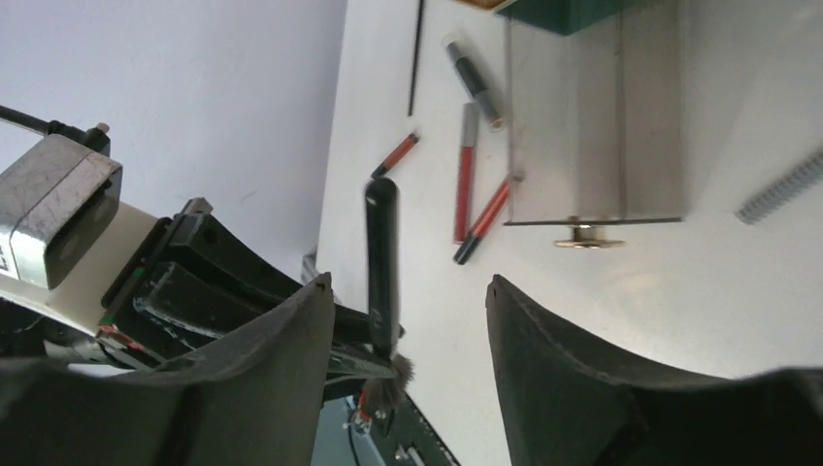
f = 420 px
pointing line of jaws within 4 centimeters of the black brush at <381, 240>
yes
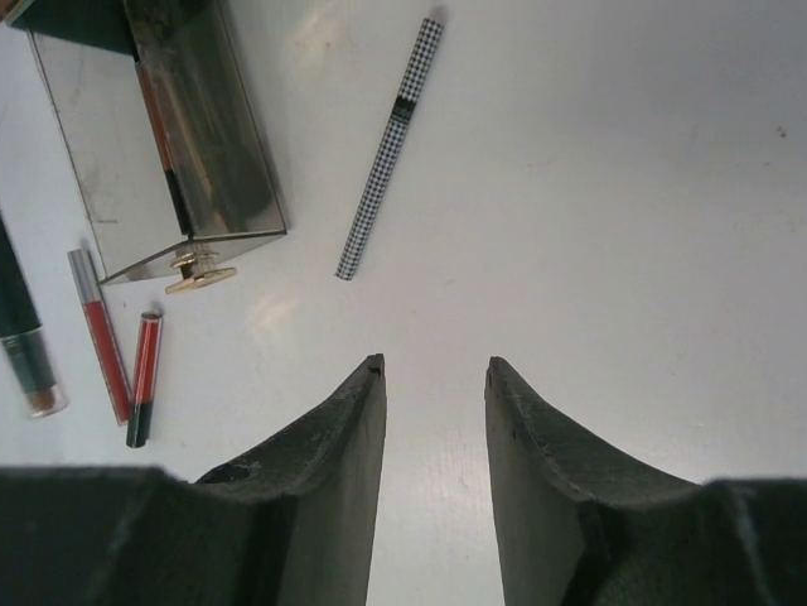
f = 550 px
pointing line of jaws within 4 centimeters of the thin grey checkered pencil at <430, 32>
yes
